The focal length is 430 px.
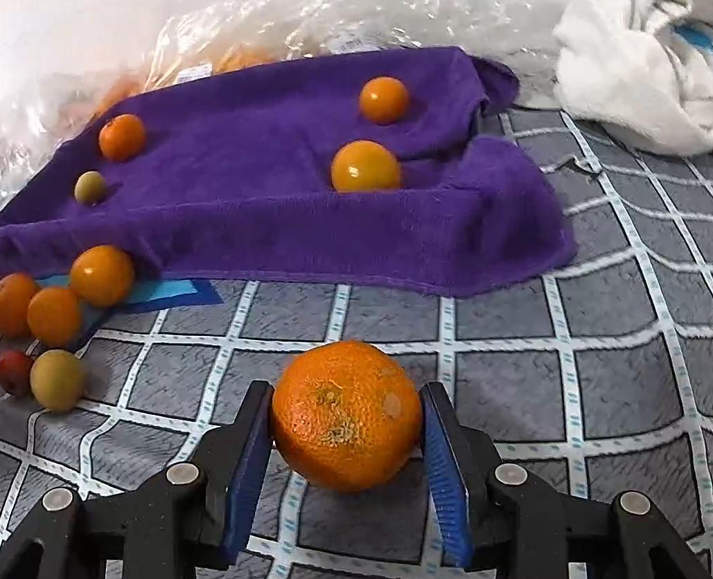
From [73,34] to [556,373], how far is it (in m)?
0.684

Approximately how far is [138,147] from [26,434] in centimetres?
25.4

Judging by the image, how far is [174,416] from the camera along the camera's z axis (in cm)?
14.7

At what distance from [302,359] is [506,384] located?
0.225ft

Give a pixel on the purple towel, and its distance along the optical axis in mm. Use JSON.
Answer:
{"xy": [268, 213], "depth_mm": 170}

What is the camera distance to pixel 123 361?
169 millimetres

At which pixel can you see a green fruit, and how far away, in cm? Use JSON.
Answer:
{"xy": [57, 379], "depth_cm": 14.5}

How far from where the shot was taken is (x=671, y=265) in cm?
15.0

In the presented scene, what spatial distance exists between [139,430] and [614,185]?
248 mm

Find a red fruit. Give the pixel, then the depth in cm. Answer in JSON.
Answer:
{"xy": [14, 371], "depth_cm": 15.5}

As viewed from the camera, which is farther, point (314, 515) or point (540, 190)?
point (540, 190)

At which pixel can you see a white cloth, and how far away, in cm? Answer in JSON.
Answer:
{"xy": [644, 68], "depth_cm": 18.1}

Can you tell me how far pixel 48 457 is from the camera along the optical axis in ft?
0.444

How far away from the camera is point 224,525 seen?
66 mm

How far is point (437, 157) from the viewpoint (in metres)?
0.222

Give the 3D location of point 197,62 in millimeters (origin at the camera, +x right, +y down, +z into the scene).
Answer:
(-170, -244, 389)

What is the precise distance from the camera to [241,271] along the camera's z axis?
18.9 cm

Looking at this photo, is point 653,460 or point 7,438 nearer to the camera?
point 653,460

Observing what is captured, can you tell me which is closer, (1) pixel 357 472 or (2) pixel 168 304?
(1) pixel 357 472

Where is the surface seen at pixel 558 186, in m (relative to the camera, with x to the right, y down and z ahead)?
(0.105, -0.053, 0.200)

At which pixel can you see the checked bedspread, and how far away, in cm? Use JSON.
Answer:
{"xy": [649, 437], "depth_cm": 10.6}

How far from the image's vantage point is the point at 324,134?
27.1cm
